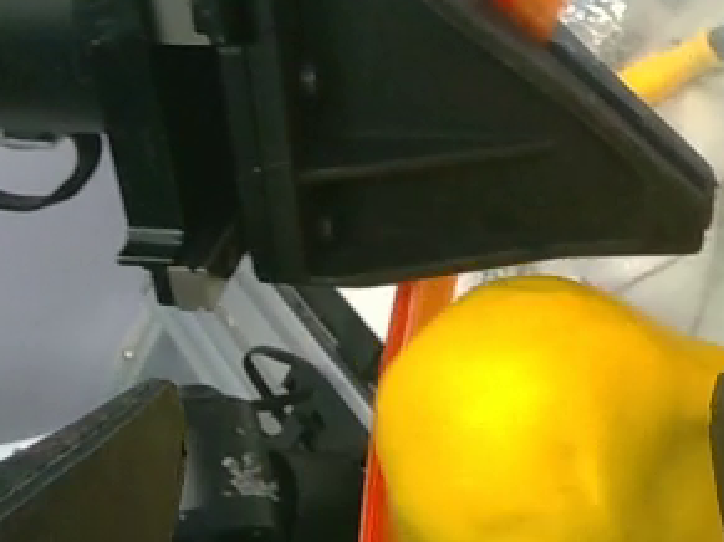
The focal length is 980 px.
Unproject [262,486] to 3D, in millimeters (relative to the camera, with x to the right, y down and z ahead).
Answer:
(-44, 97, 447)

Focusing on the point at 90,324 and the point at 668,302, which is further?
the point at 90,324

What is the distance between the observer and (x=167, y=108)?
162mm

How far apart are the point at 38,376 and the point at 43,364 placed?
1.1cm

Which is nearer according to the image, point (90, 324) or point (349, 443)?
point (349, 443)

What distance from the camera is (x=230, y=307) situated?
0.68 metres

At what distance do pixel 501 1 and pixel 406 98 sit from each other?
0.02 metres

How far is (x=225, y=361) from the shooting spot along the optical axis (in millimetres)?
672

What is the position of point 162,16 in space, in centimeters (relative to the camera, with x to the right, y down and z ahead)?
(-3.0, -3.9, 15.5)

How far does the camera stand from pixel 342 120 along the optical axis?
0.18m

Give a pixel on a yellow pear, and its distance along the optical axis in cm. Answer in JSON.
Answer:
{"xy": [561, 481], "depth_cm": 14.4}

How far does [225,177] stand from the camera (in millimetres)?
180

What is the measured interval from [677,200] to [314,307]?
0.45 metres

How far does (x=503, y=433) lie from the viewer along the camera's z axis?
0.487ft

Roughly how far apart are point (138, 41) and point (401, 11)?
4.3cm

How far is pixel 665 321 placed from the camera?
0.42 meters

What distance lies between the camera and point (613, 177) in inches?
7.06

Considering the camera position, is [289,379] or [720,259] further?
[289,379]
